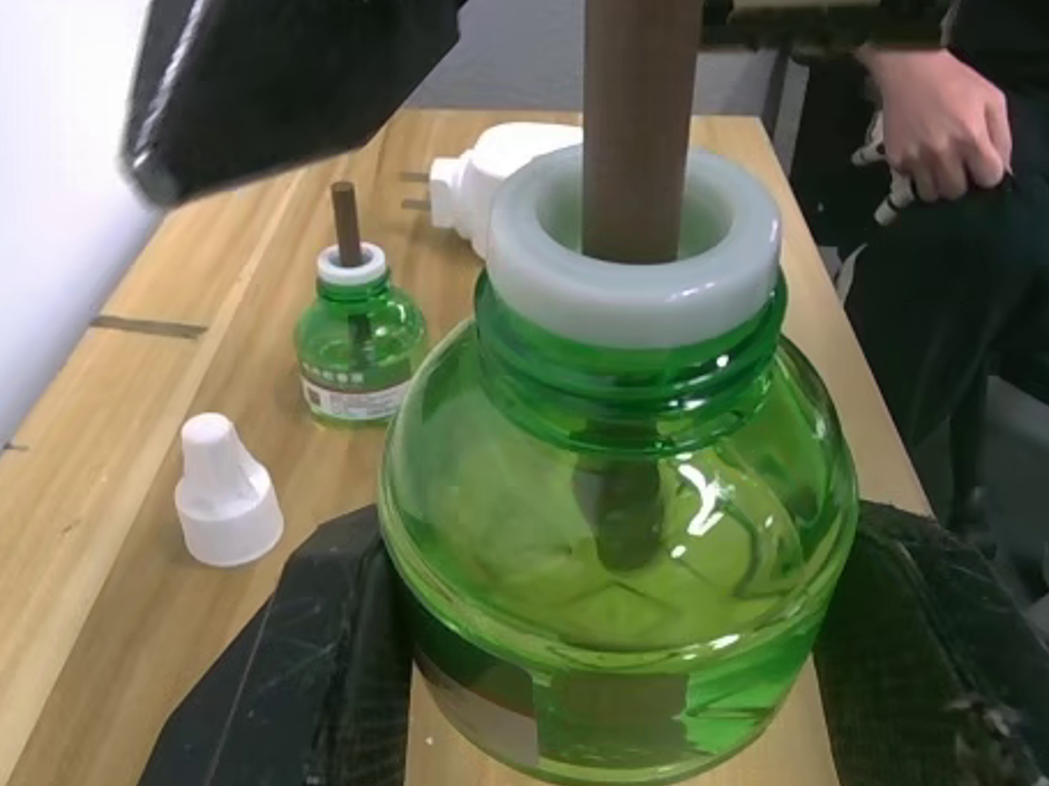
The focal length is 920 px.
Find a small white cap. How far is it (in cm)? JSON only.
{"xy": [222, 492], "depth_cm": 25.2}
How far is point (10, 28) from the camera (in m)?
0.328
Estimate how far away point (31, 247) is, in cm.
33.7
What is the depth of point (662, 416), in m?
0.067
